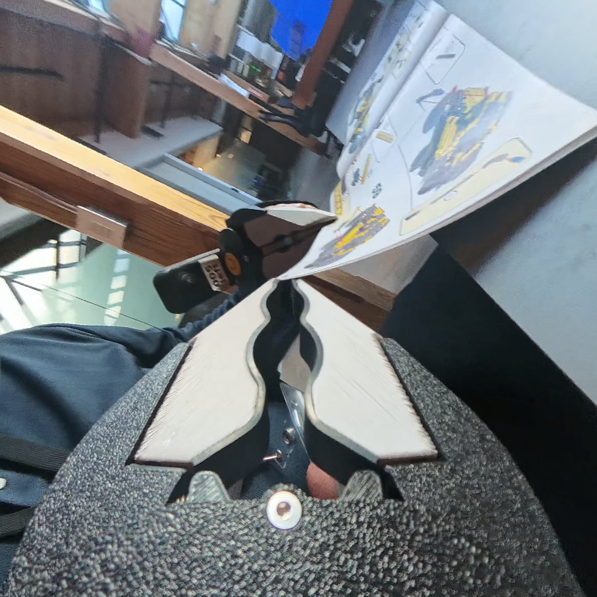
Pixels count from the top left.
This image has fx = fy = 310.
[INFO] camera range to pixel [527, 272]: 3.7 in
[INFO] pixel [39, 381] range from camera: 10.5 in
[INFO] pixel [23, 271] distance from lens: 104.2 in
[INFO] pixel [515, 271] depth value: 3.8 in
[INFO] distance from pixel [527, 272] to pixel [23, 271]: 141.5 in
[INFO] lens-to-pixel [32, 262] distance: 106.5 in
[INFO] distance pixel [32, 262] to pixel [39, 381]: 129.8 in
